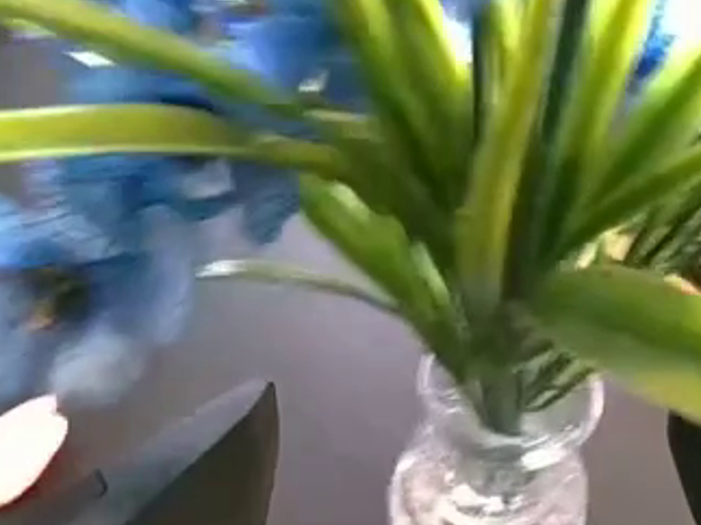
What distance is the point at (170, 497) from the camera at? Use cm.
Close to 7.1 centimeters.
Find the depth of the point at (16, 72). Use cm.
Looks like 56.0 centimeters.
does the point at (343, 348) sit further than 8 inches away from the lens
yes
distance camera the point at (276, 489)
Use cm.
Somewhere near 33.4 centimeters.
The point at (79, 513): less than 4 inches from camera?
yes
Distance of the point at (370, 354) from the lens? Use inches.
About 14.9 inches from the camera.
